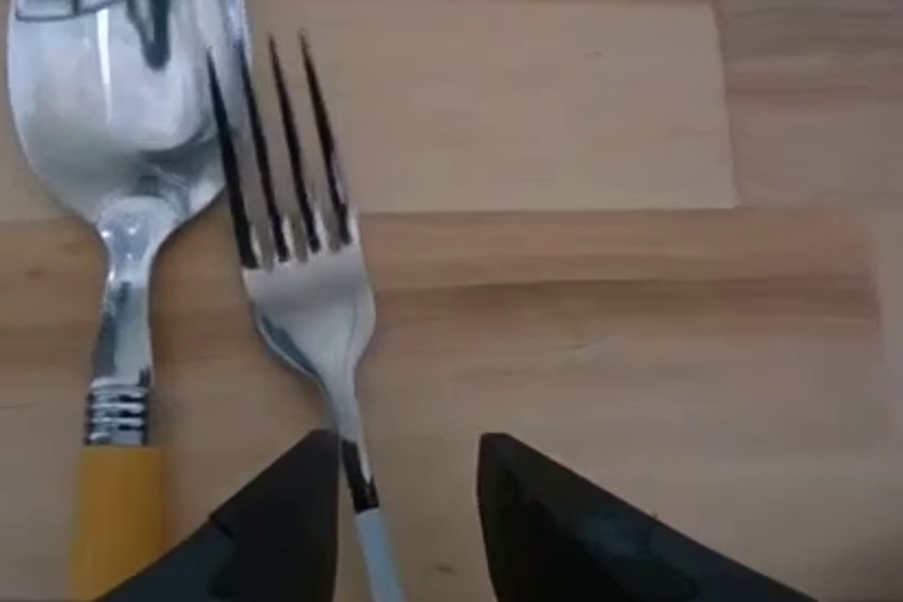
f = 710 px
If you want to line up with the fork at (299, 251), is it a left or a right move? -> Left.
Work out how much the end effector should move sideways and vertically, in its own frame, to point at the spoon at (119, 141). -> Left: 4.8cm, up: 4.7cm.
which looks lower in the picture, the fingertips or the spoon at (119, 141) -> The fingertips.
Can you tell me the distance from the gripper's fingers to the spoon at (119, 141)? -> Around 7.1cm.
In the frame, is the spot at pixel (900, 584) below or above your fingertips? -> Below.
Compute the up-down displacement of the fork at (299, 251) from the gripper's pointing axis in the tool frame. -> Up: 3.0cm.
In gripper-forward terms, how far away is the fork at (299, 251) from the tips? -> Around 2.0cm.
